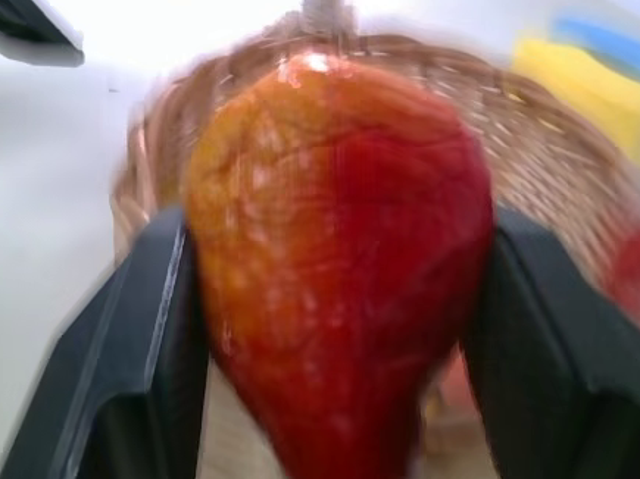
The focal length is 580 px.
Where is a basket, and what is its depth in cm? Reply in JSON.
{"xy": [558, 171], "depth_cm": 24.7}
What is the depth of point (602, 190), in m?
0.227
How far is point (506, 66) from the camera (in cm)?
25.5
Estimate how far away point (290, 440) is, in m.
0.068
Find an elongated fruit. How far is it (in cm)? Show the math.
Location: (339, 188)
Opposite edges: (266, 430), (385, 73)
Apparent span = sqrt((385 - 266)^2 + (430 - 73)^2) = 376 px
Real span: about 4.9 cm
Distance from the camera = focal length * real span / apparent span = 580 * 4.9 / 376 = 7.6 cm
